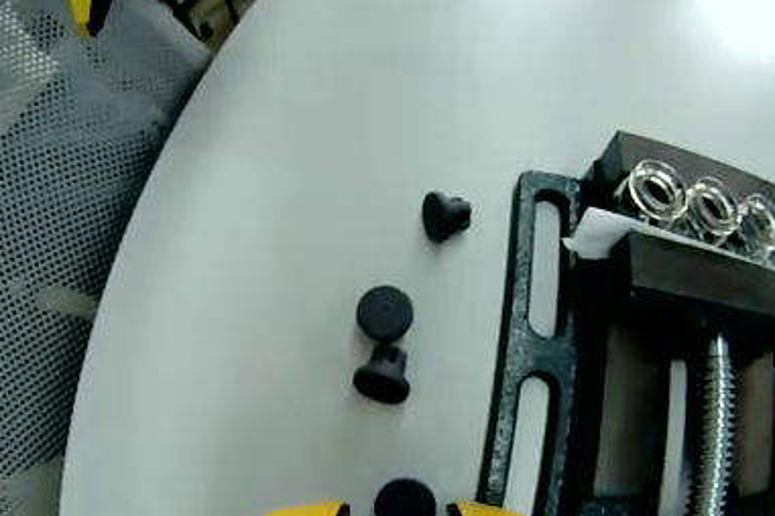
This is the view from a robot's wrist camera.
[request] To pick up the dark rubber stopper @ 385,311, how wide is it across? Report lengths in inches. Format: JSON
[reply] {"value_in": 0.7}
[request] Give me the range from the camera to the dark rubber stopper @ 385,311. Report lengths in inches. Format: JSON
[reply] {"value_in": 5.5}
